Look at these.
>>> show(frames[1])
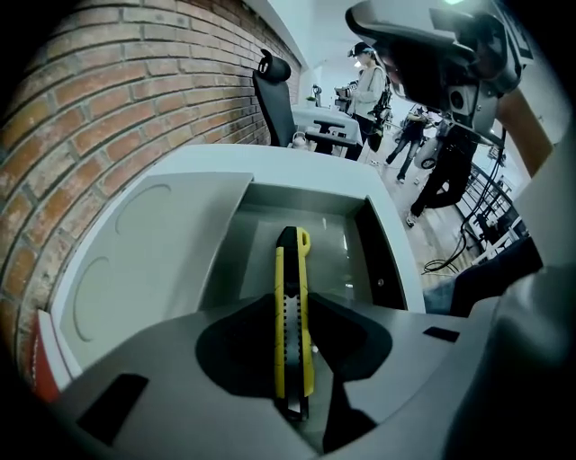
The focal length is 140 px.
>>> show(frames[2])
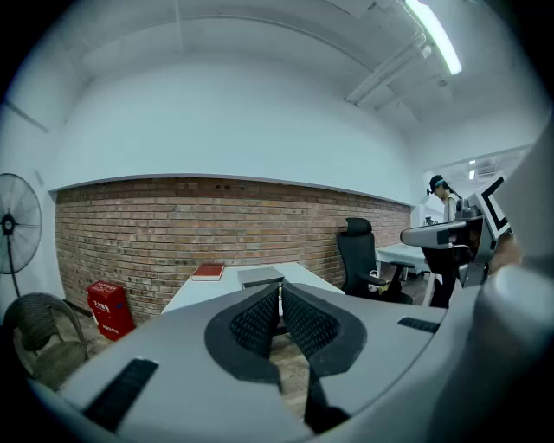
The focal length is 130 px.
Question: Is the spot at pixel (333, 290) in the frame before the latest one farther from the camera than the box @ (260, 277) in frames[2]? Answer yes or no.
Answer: no

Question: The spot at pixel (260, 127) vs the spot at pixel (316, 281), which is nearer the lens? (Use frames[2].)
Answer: spot at pixel (316, 281)

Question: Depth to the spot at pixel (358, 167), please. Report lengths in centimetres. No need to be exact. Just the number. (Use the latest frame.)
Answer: 120

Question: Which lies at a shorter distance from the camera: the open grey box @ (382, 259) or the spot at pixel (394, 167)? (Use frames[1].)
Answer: open grey box @ (382, 259)

